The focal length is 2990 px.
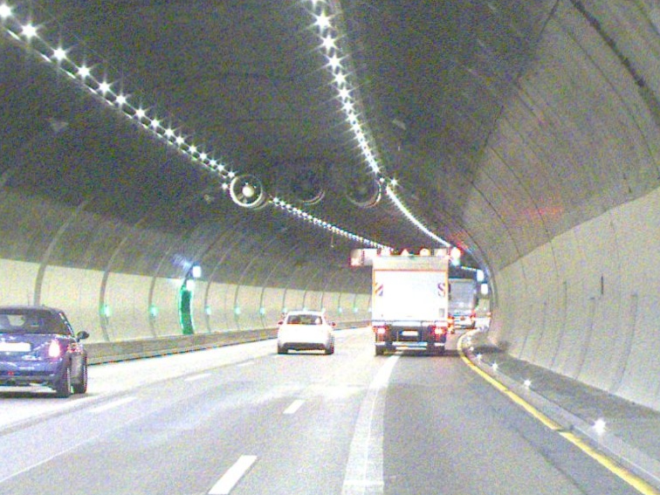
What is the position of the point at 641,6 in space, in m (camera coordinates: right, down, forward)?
(3.54, -2.73, 34.10)

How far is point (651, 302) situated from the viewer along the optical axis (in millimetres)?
48314

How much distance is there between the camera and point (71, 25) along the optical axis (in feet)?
221

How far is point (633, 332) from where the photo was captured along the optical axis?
5206 cm

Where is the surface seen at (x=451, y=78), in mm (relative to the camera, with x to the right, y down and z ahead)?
(2726, -3775, 67134)

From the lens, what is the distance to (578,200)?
62955mm

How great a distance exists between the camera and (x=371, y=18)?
202 feet

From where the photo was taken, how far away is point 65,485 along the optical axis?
24.1m

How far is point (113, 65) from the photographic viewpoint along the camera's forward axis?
75.4 meters

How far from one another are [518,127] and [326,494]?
42.3 metres

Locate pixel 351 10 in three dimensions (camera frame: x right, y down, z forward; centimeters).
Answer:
(45, -494, 6275)

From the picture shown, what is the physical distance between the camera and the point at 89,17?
67.5 meters

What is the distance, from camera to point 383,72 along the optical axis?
75008 millimetres
